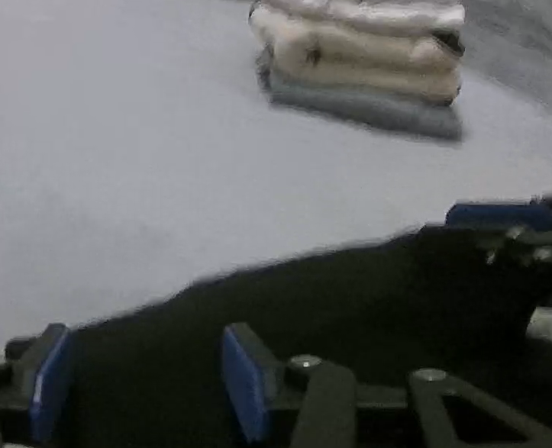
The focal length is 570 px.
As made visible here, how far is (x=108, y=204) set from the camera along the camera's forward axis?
0.943ft

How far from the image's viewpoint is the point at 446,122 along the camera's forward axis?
53.2 centimetres

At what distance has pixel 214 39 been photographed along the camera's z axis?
0.681m

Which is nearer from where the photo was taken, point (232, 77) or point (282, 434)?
point (282, 434)

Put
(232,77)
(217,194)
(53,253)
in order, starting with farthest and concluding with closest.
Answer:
(232,77) > (217,194) > (53,253)

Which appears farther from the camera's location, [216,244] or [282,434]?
[216,244]

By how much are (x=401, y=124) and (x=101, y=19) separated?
0.394 meters

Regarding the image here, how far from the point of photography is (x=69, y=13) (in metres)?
0.656

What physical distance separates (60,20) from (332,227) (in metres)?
0.471

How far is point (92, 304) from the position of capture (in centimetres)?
21.9

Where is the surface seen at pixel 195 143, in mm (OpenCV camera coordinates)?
(-55, -55, 385)

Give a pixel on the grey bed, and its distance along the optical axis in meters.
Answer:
(75, 160), 0.319 meters

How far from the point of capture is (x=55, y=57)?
483 millimetres

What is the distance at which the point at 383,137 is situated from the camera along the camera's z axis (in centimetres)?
50.3

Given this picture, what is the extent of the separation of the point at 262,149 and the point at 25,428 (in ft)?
1.102

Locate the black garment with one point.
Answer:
[305,313]

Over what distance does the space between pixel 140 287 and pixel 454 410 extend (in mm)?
172

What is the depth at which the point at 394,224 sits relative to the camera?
0.356m

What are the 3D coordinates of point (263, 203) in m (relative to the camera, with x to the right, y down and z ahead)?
(-0.008, -0.012, 0.337)
